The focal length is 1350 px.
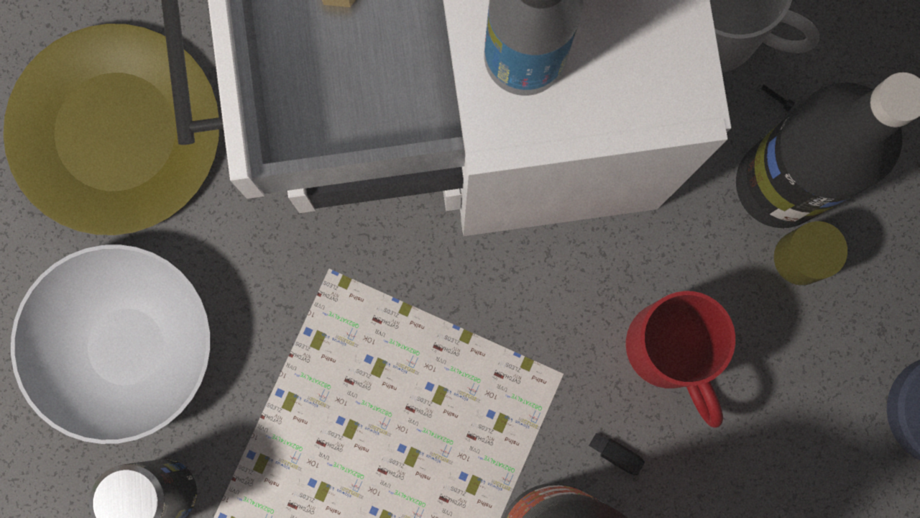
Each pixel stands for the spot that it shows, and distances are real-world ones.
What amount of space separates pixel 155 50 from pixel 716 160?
0.473m

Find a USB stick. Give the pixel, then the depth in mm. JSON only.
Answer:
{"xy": [617, 454], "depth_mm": 1078}

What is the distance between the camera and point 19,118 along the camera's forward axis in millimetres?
1102

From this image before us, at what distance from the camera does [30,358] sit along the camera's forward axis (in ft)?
3.465

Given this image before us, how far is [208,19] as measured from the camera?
1127mm

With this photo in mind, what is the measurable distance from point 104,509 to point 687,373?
0.466m

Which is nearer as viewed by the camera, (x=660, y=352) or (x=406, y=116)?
(x=406, y=116)

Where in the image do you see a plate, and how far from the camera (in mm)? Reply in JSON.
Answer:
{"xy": [106, 131], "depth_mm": 1111}

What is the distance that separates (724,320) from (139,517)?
0.454 m

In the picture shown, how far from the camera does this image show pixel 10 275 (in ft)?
3.608

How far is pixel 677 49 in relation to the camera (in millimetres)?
840

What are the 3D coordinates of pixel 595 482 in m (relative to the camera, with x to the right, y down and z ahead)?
(0.109, 0.180, 1.085)

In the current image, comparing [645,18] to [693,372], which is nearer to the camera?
[645,18]

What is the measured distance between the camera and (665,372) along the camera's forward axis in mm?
1091

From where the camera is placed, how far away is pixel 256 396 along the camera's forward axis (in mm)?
1090

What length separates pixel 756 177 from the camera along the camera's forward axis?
1.044 meters

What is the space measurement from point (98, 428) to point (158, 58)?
0.305m

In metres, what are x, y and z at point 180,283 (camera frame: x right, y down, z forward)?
(-0.221, 0.019, 1.060)

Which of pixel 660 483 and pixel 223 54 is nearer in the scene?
pixel 223 54
